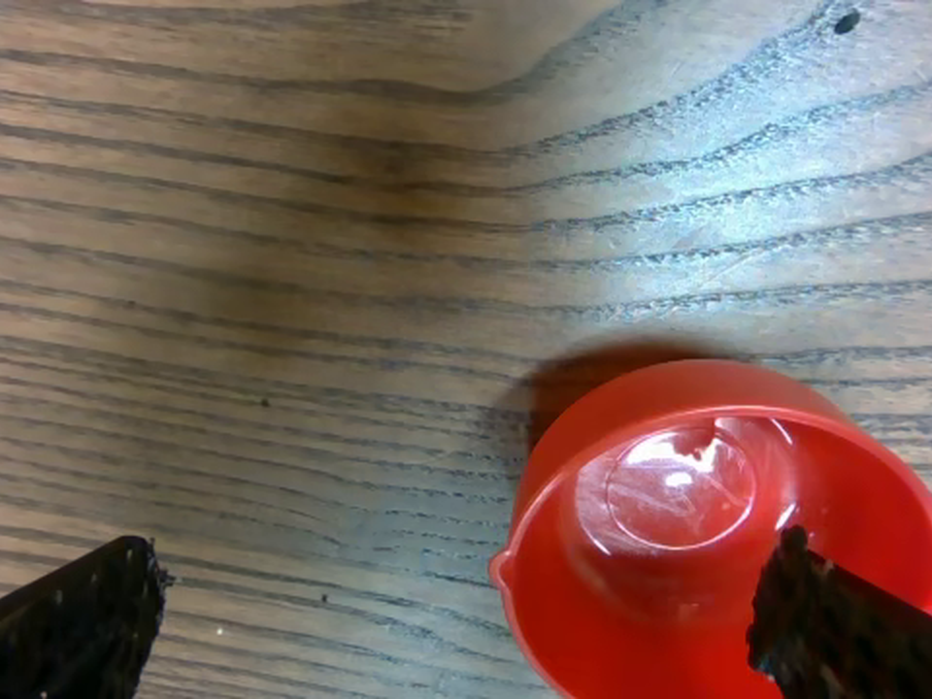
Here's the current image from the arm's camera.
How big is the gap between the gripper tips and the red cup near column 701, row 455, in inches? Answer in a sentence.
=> The gap between the jaw tips and the red cup near column 701, row 455 is about 2.0 inches.
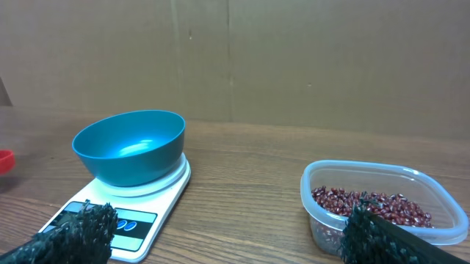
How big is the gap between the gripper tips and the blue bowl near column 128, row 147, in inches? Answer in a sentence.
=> The gap between the jaw tips and the blue bowl near column 128, row 147 is about 15.6 inches.
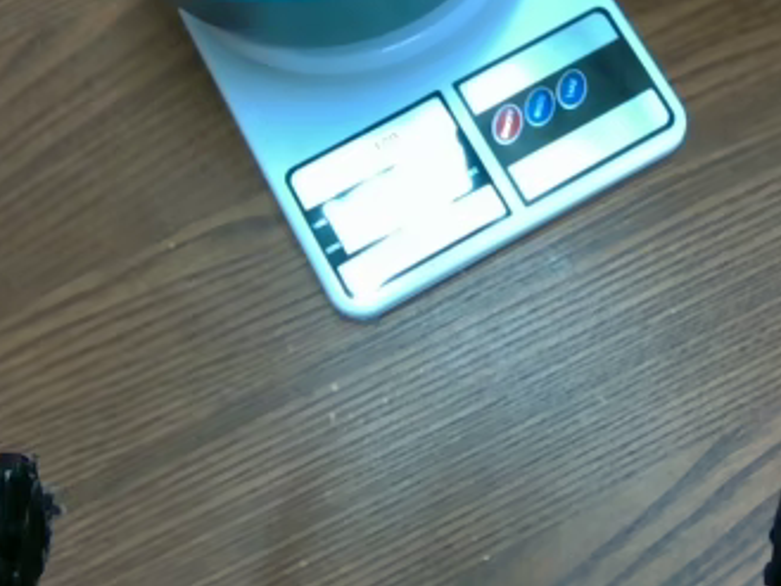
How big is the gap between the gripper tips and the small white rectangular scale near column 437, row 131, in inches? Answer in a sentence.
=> The gap between the jaw tips and the small white rectangular scale near column 437, row 131 is about 8.3 inches.
